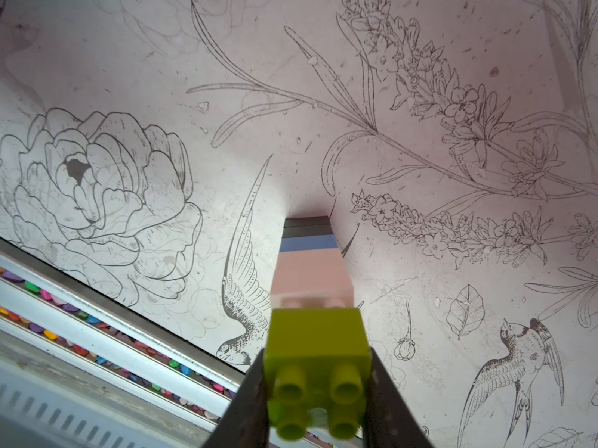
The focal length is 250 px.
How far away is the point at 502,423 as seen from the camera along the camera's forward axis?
0.240m

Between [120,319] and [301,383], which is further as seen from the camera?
[120,319]

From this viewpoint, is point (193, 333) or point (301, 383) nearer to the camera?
point (301, 383)

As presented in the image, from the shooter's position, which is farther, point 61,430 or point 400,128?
point 61,430

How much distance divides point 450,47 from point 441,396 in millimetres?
271

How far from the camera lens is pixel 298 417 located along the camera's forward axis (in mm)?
72

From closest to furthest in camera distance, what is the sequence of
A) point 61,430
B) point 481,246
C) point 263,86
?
point 263,86
point 481,246
point 61,430

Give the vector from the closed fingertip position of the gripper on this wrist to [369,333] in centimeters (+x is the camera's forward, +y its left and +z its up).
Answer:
(11.6, -5.3, -3.8)

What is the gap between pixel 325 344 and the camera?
7.2cm

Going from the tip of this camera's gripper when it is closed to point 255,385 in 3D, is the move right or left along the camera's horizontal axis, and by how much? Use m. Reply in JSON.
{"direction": "left", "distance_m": 0.020}

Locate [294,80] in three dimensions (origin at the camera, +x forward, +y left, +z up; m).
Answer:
(0.160, 0.002, 0.086)

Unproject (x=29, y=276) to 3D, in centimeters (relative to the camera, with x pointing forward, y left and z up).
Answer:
(19.8, 19.4, -3.5)

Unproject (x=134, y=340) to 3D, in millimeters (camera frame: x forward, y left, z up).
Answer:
(220, 134, -89)

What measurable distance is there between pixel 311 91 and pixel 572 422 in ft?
1.277

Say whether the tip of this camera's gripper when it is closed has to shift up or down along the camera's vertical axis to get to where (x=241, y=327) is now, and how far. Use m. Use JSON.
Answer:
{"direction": "down", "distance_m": 0.030}

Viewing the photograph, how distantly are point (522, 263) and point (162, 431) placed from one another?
1.100 ft

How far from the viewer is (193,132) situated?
0.170 meters

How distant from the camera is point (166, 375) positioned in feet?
0.725

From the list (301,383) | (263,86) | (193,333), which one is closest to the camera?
(301,383)

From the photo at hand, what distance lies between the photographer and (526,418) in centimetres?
23.9

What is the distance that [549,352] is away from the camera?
0.217 meters

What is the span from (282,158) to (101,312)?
0.178 m

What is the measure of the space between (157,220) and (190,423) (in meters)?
0.176

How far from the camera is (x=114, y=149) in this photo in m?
0.174

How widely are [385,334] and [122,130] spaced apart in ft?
0.791

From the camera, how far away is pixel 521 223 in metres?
0.184

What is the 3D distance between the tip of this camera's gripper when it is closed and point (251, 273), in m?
0.112
